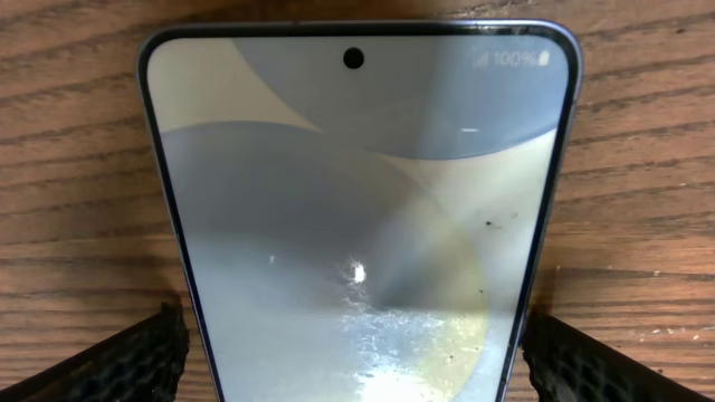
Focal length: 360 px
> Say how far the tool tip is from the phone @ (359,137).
~0.054 m
